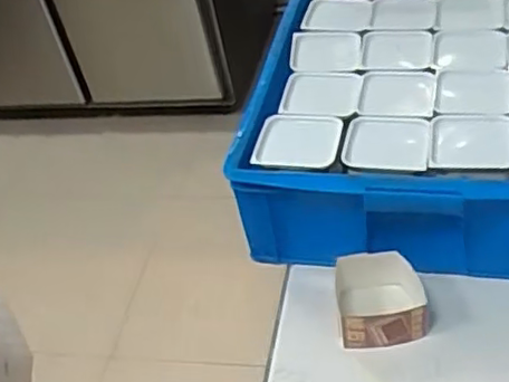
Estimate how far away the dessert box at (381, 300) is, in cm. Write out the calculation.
Opposite edges: (381, 252), (381, 347)
True size: about 10.8 cm
Apparent size = 347 - 252 = 95 px
Focal length: about 710 px
Depth = focal length * true size / apparent size = 710 * 10.8 / 95 = 80.7 cm
